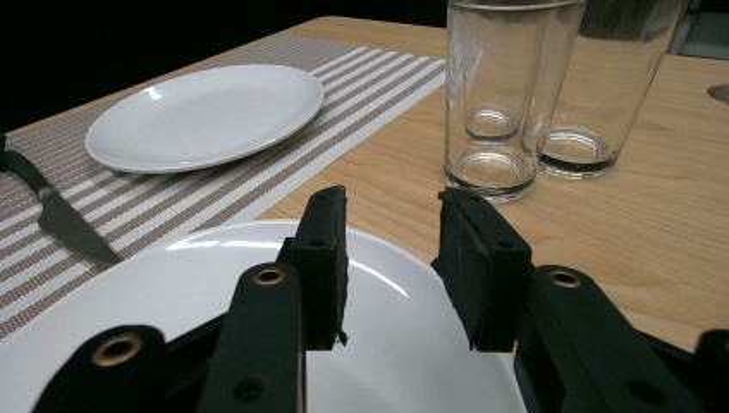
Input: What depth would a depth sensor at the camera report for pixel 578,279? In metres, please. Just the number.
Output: 0.070
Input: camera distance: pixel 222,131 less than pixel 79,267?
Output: no
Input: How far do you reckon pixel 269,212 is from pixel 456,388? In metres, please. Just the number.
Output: 0.153
